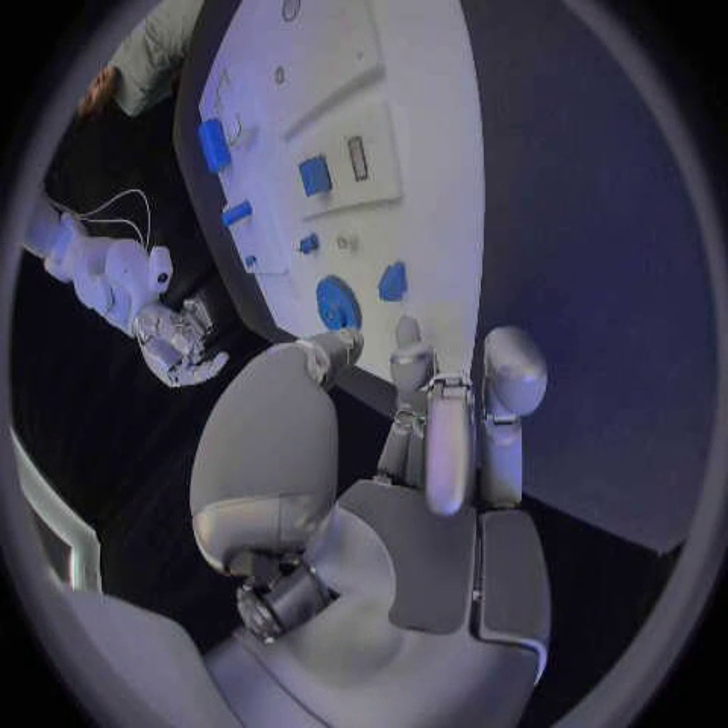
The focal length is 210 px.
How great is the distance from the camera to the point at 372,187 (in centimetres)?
12.2

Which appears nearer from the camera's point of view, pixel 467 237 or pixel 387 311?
pixel 467 237

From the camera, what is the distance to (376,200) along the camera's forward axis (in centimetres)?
12.6

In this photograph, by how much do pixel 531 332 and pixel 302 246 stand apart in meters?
0.211

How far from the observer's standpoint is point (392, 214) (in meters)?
0.133

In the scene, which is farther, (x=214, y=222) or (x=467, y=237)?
(x=214, y=222)

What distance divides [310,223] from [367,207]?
7.6 centimetres

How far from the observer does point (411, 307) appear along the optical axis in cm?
17.4

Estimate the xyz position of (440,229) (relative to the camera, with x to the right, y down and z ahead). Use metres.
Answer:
(0.048, -0.070, 0.119)

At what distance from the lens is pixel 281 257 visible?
0.254 meters

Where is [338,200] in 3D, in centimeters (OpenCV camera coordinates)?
(-2.2, -10.5, 14.4)

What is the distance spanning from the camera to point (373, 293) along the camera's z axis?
0.195 m

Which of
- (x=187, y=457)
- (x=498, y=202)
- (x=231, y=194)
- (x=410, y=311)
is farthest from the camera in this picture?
(x=187, y=457)

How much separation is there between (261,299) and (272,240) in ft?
0.667

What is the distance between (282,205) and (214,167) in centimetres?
14.0

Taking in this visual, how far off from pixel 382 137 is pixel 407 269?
0.080 meters

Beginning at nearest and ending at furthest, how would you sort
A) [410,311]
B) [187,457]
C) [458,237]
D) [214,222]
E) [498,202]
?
[498,202], [458,237], [410,311], [214,222], [187,457]

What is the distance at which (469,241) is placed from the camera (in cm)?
11.2

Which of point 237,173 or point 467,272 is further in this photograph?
point 237,173

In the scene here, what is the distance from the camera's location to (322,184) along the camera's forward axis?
13.3 centimetres

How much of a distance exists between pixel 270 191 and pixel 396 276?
170mm

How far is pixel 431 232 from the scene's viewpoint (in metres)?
0.124

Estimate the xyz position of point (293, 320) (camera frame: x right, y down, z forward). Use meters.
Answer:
(-0.132, -0.063, 0.354)
